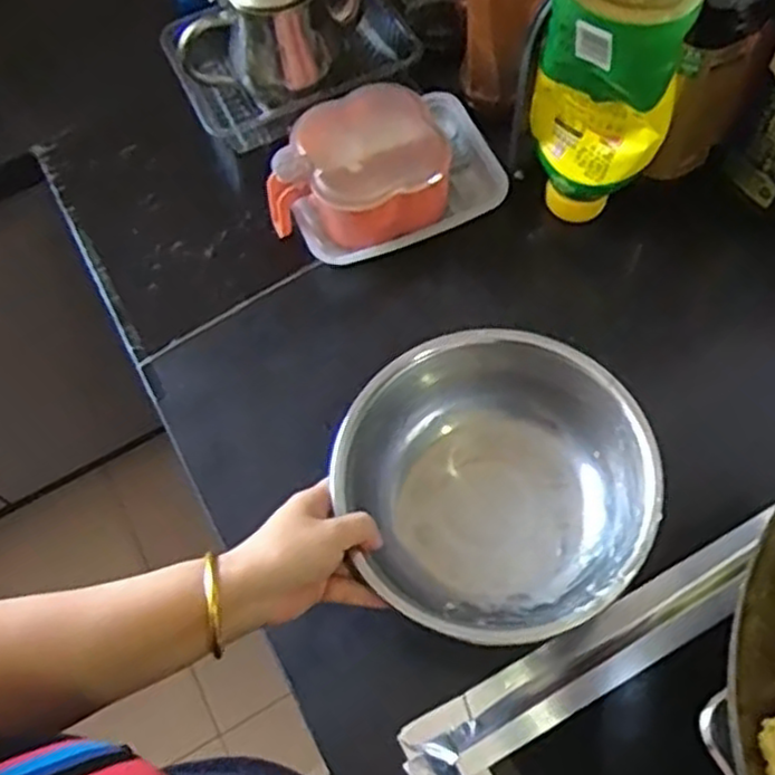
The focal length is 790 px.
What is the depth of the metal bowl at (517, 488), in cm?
53.5
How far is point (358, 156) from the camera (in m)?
0.656
